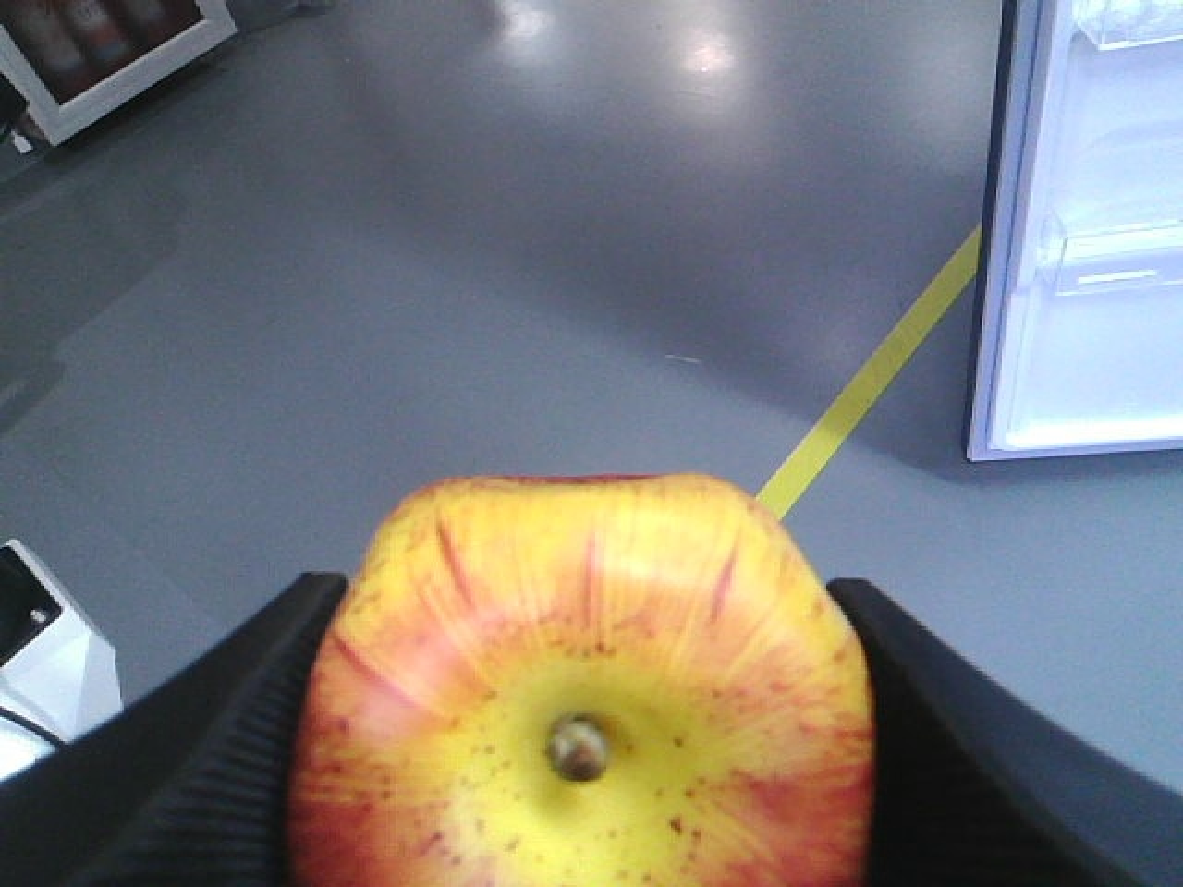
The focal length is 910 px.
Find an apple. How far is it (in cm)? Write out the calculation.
Pixel: (585, 682)
Edge pixels: (311, 680), (867, 680)
Span in pixels = 867 - 311 = 556 px
True span ≈ 5.8 cm
Depth = focal length × true span / span in pixels = 910 × 5.8 / 556 = 9.5 cm
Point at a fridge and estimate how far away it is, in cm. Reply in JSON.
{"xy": [1078, 370], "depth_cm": 115.9}
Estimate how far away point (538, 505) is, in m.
0.10
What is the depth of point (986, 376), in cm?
117.4
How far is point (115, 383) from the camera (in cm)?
204.0
